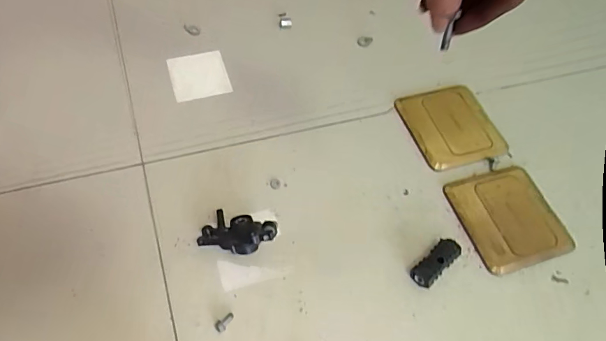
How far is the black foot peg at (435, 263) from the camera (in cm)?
46.2
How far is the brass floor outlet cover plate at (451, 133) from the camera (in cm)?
56.7
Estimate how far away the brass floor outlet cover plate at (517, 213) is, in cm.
50.4
